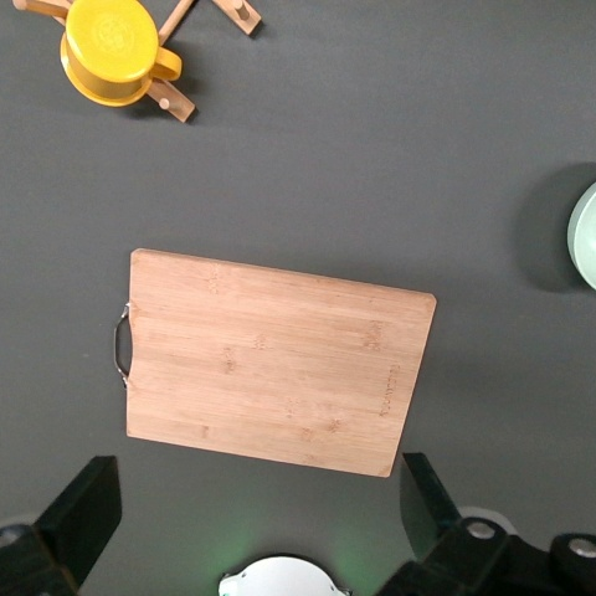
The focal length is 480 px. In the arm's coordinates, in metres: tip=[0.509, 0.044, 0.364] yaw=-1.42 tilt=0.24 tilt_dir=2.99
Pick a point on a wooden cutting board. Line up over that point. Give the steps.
Wooden cutting board: at (265, 363)
Spot straight below the gripper: (305, 254)
Offset right in the picture ≈ -0.047 m
Offset up in the picture ≈ -0.123 m
Picture right, in the arm's axes = (cos(yaw), sin(yaw)) = (cos(-1.42), sin(-1.42)) = (0.150, -0.989)
Picture up, in the arm's axes = (-sin(yaw), cos(yaw)) = (0.989, 0.150)
Move = offset right × picture right + offset up × picture up = -0.047 × (0.150, -0.989) + (-0.123) × (0.989, 0.150) = (-0.129, 0.028) m
New position = tip + move = (0.509, 0.044) + (-0.129, 0.028) = (0.380, 0.072) m
Distance to move = √((-0.129)² + 0.028²) = 0.132 m
Lined up already (within 0.02 m)? 0.132 ≥ 0.02, so no
